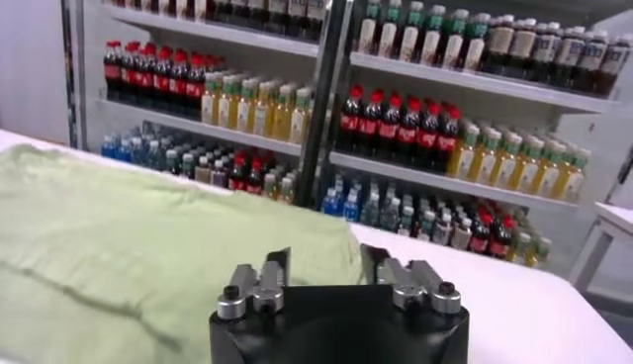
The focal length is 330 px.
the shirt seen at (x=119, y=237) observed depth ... 38 centimetres.
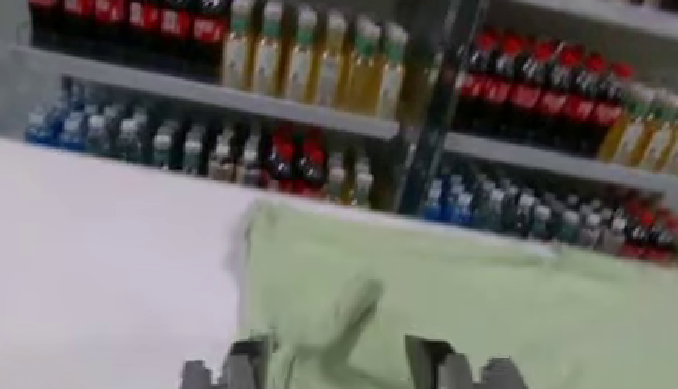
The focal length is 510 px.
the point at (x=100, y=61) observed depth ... 111 centimetres.
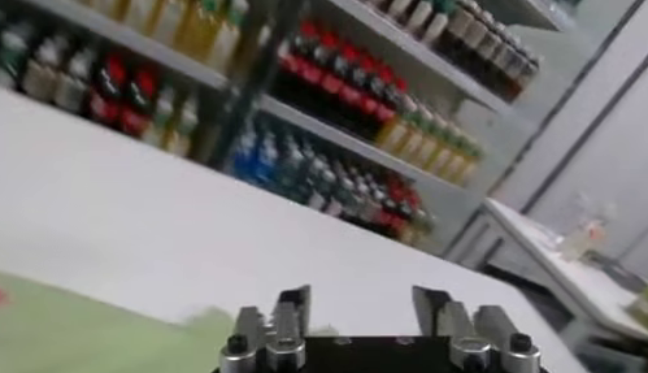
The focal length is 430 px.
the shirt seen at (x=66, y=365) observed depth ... 27 centimetres.
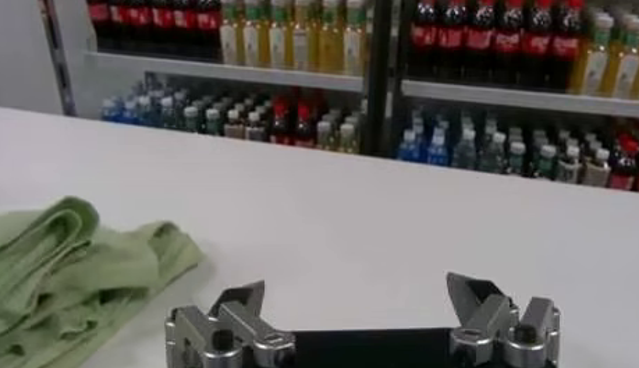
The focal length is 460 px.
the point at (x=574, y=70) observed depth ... 116 centimetres.
